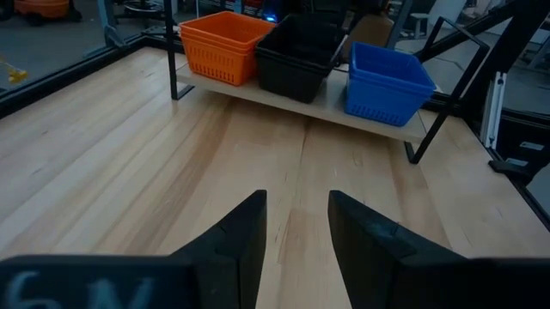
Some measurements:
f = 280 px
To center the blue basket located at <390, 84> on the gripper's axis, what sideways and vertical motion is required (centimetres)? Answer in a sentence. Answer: To face the blue basket head-on, the hand should translate 14 centimeters to the right and 2 centimeters up.
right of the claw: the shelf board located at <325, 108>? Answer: yes
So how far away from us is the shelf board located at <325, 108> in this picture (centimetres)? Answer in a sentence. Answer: The camera's distance to the shelf board located at <325, 108> comes out to 43 centimeters.
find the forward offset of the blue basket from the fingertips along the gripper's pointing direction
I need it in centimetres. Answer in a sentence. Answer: Along where the gripper points, the separation between its tips and the blue basket is 29 centimeters.
